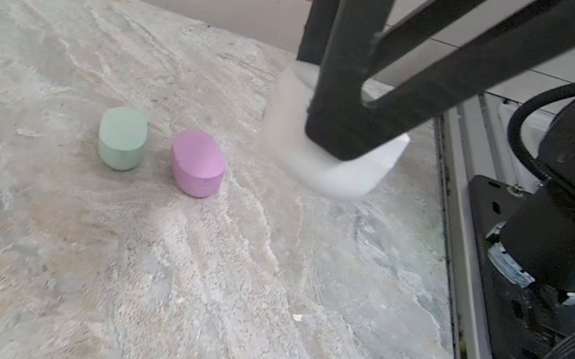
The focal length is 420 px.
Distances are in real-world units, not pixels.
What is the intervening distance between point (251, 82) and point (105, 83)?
17.4cm

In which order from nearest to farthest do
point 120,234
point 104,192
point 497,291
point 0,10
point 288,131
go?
point 288,131
point 120,234
point 104,192
point 497,291
point 0,10

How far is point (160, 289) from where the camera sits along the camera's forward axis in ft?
0.886

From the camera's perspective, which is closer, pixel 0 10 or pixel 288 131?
pixel 288 131

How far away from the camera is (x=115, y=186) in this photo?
319mm

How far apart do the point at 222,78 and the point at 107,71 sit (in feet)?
0.443

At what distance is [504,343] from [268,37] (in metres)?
0.485

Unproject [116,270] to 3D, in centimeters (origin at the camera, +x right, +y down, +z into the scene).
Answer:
(-11.6, 5.9, 26.6)

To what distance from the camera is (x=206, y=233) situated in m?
0.319

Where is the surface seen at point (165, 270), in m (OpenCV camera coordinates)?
(-0.085, 0.060, 0.282)

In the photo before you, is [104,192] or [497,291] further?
[497,291]

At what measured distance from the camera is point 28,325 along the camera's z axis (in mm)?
217

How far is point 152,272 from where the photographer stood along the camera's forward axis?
0.277 meters

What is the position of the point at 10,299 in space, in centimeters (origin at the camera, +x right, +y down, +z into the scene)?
(-16.9, 7.0, 22.2)

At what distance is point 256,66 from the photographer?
1.783 ft

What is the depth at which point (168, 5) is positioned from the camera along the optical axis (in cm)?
66.1

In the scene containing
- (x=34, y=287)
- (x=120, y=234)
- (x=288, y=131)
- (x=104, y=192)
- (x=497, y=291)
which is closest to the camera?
(x=288, y=131)

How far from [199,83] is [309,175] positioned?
0.374 m

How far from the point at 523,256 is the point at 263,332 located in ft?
0.695

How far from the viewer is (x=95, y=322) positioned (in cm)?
23.6

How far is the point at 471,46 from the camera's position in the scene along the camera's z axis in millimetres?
111

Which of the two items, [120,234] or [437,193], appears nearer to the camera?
[120,234]

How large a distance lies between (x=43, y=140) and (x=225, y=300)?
20.5 centimetres
